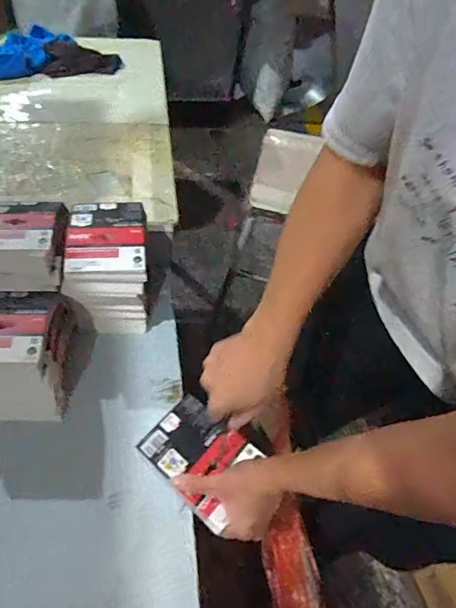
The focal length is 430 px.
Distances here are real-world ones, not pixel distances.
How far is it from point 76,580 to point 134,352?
0.872ft

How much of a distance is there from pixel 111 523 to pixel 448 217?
1.437 feet

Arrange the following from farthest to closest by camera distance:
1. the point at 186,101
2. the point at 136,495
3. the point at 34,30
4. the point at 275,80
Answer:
the point at 275,80
the point at 186,101
the point at 34,30
the point at 136,495

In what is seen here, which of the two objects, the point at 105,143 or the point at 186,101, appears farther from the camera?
the point at 186,101

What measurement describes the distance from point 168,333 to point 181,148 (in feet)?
5.258

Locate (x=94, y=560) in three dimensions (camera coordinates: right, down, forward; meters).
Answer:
(-0.146, 0.266, 0.455)

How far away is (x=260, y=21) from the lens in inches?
73.78

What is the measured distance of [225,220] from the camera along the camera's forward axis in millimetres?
1737

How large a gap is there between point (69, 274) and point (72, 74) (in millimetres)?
666

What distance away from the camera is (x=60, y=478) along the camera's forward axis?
0.477 metres

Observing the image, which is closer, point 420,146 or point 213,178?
point 420,146

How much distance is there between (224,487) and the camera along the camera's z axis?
48.3 centimetres

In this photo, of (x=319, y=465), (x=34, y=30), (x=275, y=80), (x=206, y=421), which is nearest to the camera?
(x=319, y=465)

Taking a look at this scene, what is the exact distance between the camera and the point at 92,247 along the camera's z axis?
0.518 m

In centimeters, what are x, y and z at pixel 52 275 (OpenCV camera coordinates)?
(-23.3, -3.9, 52.6)

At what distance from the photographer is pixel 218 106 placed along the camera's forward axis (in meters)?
2.041

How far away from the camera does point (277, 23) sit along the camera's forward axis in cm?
194.5

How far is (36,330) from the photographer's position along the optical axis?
46.5 centimetres

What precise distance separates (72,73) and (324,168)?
827 millimetres

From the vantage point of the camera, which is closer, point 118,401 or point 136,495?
point 136,495

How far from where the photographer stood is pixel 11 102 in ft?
2.613

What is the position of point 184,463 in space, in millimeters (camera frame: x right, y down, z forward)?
(-58, 182, 511)

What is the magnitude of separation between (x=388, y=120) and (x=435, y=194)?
0.082 meters
